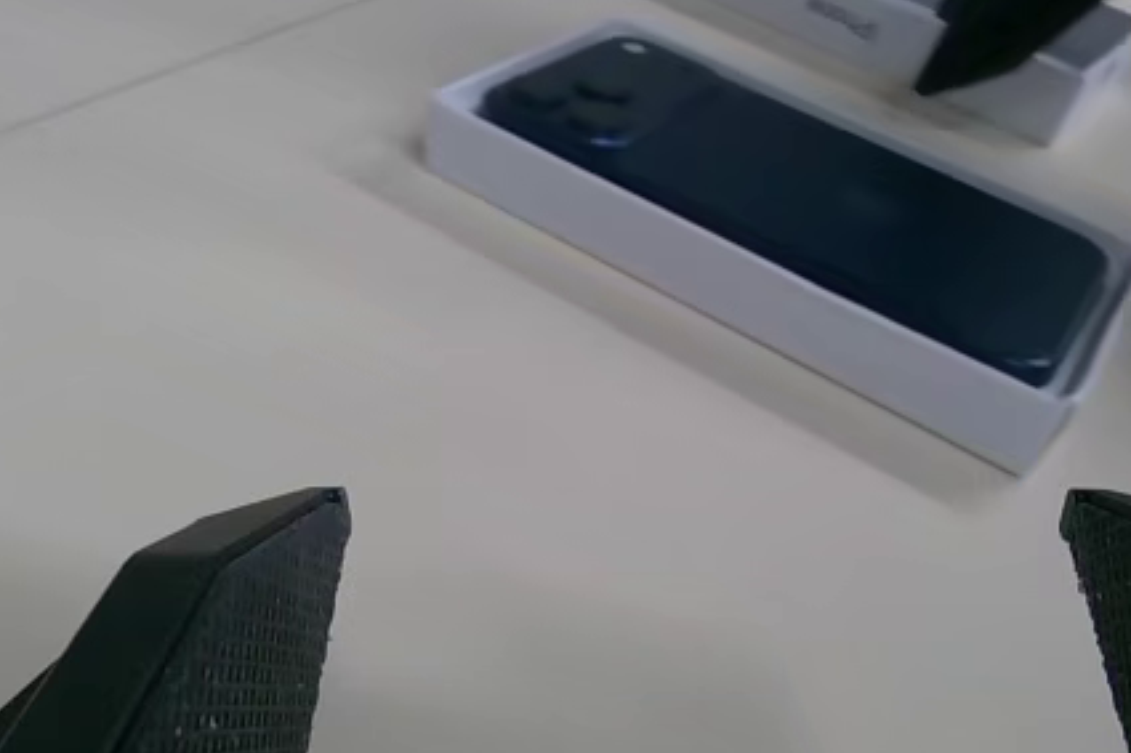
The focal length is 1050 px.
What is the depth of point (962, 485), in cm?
23.0
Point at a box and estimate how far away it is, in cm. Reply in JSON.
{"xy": [969, 403], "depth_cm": 22.6}
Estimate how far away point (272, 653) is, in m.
0.083
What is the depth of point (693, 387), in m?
0.236
